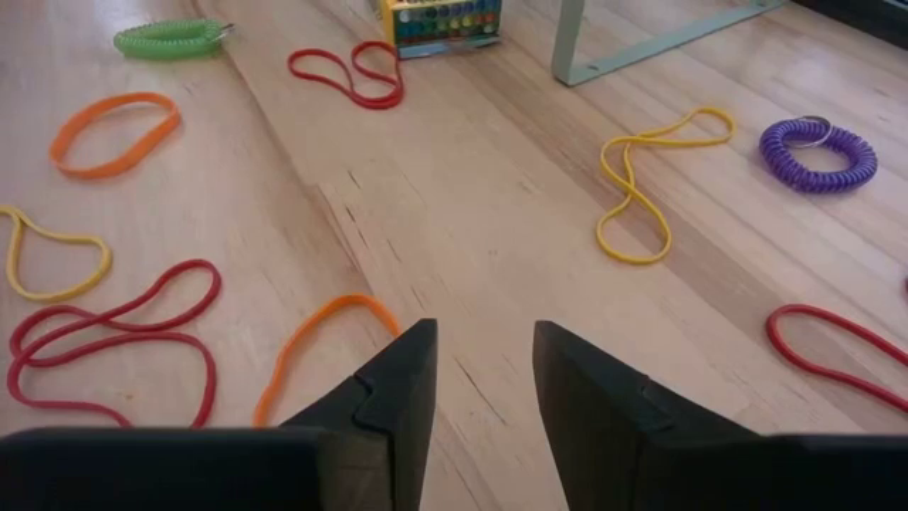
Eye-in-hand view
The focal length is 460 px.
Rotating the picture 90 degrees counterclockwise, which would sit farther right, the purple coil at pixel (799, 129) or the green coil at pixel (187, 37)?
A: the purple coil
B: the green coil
A: the purple coil
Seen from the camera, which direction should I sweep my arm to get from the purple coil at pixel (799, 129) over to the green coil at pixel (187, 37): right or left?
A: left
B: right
A: left
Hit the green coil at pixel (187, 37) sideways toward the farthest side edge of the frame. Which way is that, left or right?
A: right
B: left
A: right
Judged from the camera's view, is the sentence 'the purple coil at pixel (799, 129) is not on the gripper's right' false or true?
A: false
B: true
A: false
